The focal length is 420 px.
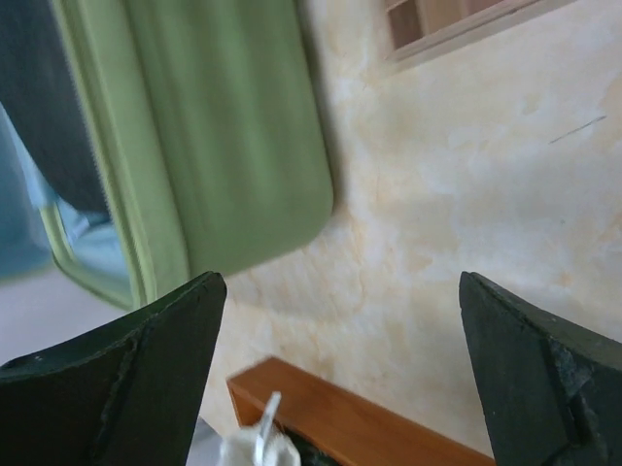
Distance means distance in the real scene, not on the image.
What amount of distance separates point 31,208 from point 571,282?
21.74 inches

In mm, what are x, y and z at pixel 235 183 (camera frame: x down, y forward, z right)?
(-23, 198, -34)

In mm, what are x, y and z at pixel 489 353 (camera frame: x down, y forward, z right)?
(36, 120, 52)

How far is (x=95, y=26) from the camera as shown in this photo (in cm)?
15.8

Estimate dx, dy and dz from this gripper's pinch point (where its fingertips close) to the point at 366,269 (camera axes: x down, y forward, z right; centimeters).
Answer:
(0.3, 10.3, 2.3)

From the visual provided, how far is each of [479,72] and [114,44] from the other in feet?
0.47

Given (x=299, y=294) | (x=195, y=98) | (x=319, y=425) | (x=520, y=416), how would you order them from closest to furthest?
1. (x=520, y=416)
2. (x=195, y=98)
3. (x=319, y=425)
4. (x=299, y=294)

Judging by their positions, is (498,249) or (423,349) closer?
(498,249)

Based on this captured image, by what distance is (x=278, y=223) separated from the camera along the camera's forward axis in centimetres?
21.5

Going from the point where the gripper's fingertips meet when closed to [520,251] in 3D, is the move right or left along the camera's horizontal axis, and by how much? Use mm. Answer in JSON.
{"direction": "right", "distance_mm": 77}

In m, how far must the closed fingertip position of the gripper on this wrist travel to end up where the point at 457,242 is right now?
0.07

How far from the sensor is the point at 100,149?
0.535ft

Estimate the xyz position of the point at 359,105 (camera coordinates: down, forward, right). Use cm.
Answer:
(-6.8, 22.1, 2.6)

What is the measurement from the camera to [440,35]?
17.0 centimetres

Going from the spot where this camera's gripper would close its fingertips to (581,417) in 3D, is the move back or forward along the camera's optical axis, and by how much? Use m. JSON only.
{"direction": "back", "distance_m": 0.076}

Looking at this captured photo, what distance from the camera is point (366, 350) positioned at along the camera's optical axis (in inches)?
10.81

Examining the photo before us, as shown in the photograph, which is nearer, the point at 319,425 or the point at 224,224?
the point at 224,224

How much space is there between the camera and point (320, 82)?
9.40 inches

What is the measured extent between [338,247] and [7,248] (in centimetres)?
43.1

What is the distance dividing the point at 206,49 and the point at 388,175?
4.10 inches

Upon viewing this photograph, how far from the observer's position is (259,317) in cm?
39.0

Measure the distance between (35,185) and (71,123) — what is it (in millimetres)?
178

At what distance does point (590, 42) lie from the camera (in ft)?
0.43

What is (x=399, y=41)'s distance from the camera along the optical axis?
18.4cm

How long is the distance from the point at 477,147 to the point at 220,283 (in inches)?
4.63

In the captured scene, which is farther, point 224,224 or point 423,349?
point 423,349

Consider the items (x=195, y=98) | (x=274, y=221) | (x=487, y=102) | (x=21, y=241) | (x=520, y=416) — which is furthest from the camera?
(x=21, y=241)
